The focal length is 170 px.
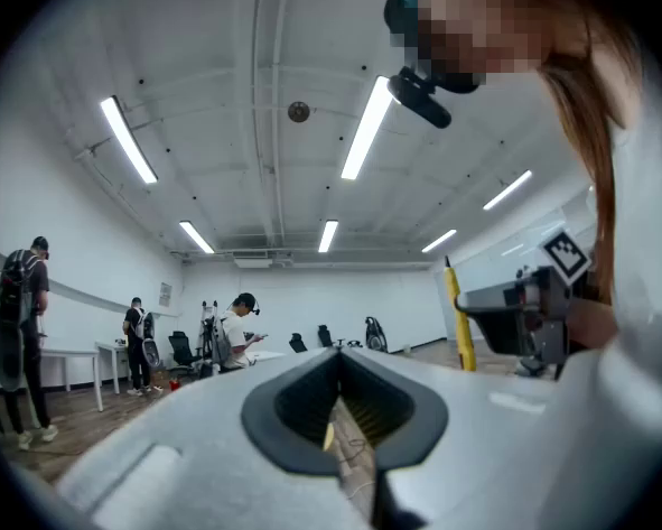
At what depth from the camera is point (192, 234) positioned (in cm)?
236.2

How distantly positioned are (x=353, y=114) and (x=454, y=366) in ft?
13.414

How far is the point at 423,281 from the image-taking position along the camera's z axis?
5.077m

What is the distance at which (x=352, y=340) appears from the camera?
4.023 metres

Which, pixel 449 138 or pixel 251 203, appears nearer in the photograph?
pixel 449 138

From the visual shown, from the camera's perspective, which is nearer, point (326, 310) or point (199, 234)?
point (199, 234)

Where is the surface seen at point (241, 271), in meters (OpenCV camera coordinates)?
(-2.288, 0.171, 4.016)

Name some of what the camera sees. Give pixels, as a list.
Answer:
- utility knife (464, 335)

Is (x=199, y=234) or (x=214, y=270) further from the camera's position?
(x=214, y=270)

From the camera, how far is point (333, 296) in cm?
431.1

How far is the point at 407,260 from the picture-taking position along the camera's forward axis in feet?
15.935

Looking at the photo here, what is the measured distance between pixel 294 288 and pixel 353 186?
274.2 centimetres

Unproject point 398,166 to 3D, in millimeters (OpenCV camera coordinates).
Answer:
(1151, -1694, 2550)

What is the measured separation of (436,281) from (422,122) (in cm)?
469.8

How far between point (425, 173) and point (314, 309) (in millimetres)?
3832

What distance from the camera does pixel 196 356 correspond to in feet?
8.766

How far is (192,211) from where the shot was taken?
2.554m

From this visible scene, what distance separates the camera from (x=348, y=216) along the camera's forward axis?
12.342 ft
